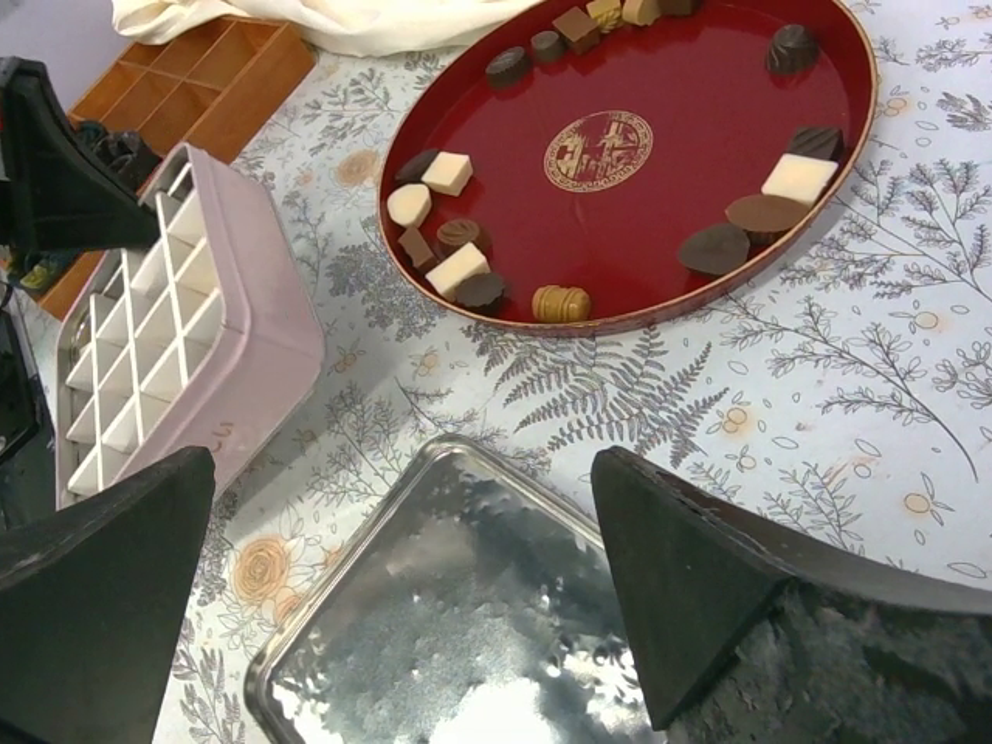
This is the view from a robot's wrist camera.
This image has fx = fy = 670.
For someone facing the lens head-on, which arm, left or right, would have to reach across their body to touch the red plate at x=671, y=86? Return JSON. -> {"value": "right"}
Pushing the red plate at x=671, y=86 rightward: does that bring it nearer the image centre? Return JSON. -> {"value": "no"}
